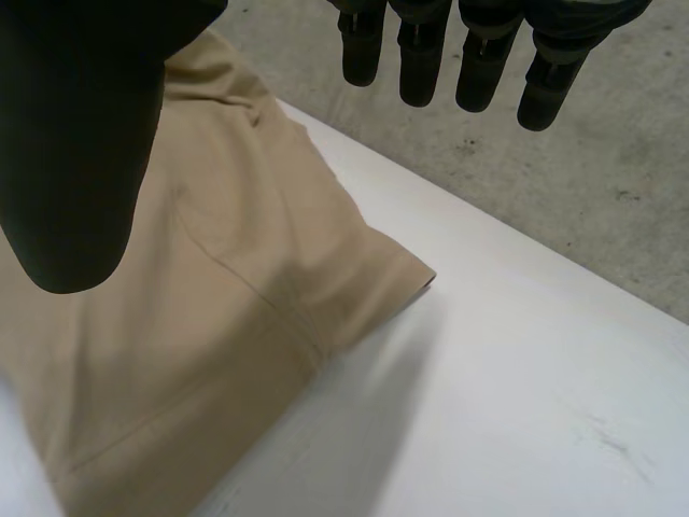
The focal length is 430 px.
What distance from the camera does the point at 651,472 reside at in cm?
24.8

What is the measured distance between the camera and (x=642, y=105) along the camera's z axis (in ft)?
1.649

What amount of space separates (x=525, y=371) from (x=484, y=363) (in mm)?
34

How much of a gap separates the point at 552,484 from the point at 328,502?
12.4cm

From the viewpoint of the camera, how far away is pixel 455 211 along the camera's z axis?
53.7 cm

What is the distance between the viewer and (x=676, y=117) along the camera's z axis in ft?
1.616

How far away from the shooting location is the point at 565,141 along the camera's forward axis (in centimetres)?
54.6

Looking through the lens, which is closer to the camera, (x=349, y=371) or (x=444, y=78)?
(x=349, y=371)

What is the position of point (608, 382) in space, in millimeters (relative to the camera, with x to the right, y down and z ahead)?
(198, 94, 310)

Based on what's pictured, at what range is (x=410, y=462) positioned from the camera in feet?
0.642

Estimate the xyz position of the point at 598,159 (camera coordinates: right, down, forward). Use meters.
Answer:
(0.328, -0.121, 0.537)

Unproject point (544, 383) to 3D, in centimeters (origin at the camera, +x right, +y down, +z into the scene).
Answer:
(13.3, 8.4, 27.5)

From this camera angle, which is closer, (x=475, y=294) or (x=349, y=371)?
(x=349, y=371)

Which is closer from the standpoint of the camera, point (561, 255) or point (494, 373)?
point (494, 373)

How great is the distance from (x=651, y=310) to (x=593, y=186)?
17.2cm

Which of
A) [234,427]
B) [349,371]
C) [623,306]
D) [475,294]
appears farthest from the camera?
[623,306]

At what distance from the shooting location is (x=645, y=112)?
1.651ft

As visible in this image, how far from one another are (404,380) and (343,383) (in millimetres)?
36

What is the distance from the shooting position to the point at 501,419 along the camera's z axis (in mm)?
235

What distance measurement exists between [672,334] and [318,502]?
0.494 metres

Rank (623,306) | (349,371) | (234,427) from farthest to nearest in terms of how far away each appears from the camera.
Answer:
(623,306), (349,371), (234,427)

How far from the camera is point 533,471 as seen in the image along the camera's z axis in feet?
0.713

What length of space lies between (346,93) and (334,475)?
57.9 centimetres
